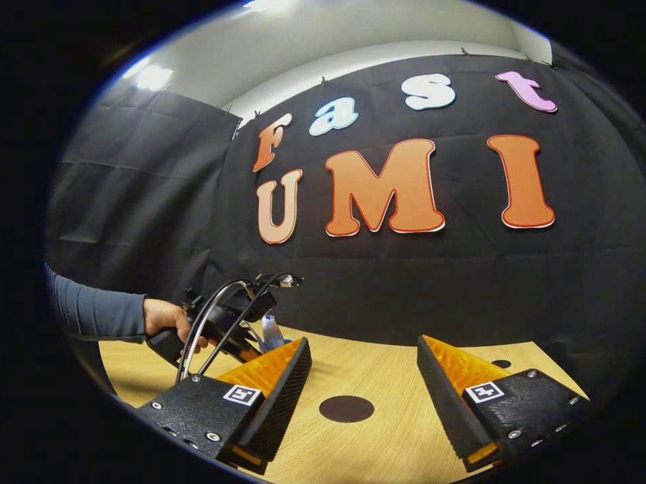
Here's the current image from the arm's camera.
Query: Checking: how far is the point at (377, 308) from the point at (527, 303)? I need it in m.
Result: 0.420 metres.
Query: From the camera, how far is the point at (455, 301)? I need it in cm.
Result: 44.6 centimetres.
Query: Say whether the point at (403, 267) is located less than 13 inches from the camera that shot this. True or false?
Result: False.
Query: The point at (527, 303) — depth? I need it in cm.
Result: 32.5 centimetres.
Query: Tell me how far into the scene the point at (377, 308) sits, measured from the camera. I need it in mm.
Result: 576 millimetres.
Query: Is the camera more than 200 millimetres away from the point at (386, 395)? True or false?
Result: True.
